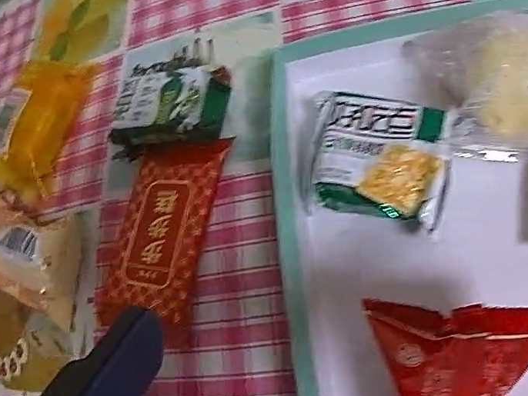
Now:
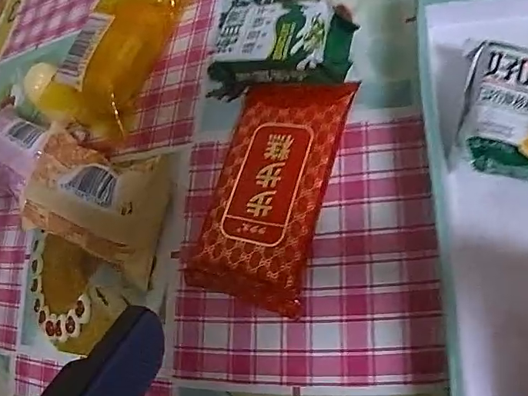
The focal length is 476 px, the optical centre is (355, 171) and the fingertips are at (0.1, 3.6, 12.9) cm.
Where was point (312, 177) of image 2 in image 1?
[192, 227]
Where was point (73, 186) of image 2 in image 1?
[2, 245]
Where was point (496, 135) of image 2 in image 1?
[336, 179]
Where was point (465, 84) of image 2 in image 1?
[314, 133]
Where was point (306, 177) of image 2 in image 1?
[187, 226]
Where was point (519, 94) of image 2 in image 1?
[360, 139]
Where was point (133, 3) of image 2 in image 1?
[48, 77]
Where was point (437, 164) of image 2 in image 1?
[290, 209]
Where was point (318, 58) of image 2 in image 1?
[194, 120]
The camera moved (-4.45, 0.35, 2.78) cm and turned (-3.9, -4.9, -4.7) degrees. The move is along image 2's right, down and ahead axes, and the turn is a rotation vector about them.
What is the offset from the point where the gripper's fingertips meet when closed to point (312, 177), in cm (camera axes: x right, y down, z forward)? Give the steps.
Match in image 1: (192, 227)
Lens distortion: too large to triangulate
Depth by eye ≈ 20.7 cm
Right of the camera = (x - centre x) * depth / focal length = (312 - 355) * 20.7 / 476 = -1.9 cm
Down from the camera = (y - centre y) * depth / focal length = (177 - 171) * 20.7 / 476 = 0.3 cm
Offset = (right, down, depth) - fingertips = (-1.9, 0.3, 20.7) - (0.1, 3.6, 12.9) = (-2.0, -3.3, 7.8) cm
Between the fingers? no
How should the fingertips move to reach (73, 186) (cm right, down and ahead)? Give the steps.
Match in image 1: (2, 245)
Lens distortion: too large to triangulate
Depth by eye ≈ 20.1 cm
Right of the camera ≈ -13.6 cm
Down from the camera ≈ 0.7 cm
Offset = (right, down, depth) - fingertips = (-13.6, 0.7, 20.1) - (0.1, 3.6, 12.9) = (-13.7, -2.9, 7.2) cm
Between the fingers? no
